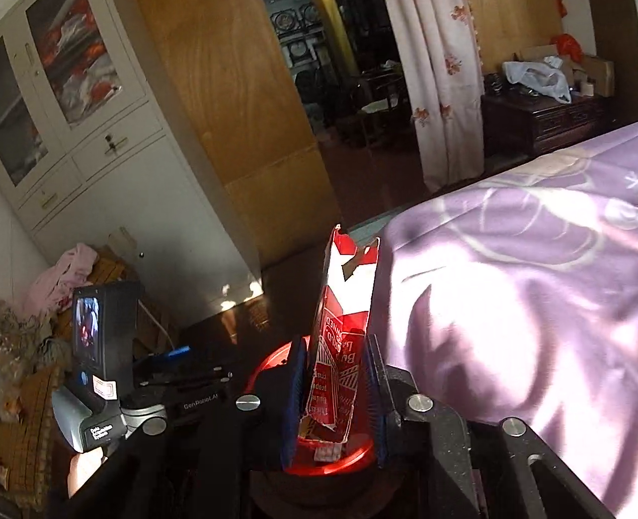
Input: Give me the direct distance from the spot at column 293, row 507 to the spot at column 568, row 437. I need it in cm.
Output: 48.3
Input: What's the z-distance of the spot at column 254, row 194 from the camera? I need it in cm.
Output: 155.2
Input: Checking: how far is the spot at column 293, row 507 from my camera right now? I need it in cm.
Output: 40.1
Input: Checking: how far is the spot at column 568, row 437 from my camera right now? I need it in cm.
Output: 9.5
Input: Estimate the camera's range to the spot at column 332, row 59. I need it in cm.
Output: 310.2
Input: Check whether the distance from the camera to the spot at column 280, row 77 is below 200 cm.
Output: Yes
